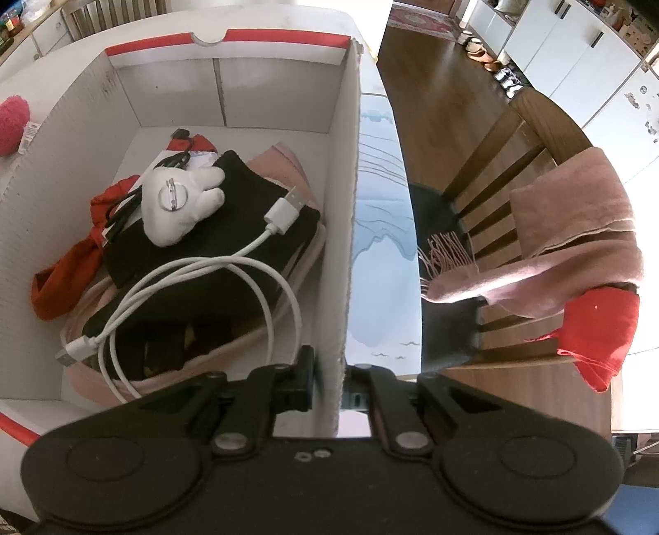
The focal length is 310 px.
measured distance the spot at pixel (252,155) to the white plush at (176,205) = 11 cm
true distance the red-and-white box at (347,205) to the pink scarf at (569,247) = 41 cm
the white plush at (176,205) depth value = 16 cm
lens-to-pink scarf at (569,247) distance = 34 cm
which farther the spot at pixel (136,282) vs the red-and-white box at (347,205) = The spot at pixel (136,282)
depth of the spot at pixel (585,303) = 29 cm
